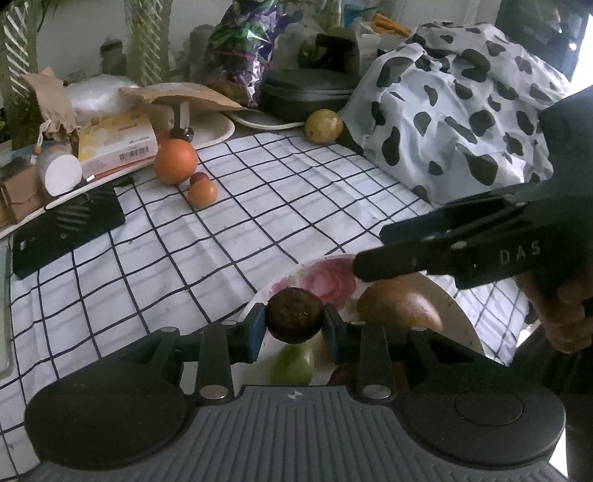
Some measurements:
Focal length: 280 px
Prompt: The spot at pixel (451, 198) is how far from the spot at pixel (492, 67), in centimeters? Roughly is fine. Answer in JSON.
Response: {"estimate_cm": 41}

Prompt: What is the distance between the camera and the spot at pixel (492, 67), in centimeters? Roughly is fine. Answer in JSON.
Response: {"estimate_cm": 40}

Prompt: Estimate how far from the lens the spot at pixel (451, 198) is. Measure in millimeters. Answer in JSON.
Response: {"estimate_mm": 348}

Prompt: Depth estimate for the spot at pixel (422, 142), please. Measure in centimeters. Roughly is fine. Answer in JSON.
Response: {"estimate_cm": 37}

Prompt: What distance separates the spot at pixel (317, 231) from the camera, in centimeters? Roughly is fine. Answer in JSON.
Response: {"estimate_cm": 28}

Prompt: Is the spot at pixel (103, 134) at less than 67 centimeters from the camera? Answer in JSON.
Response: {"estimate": true}

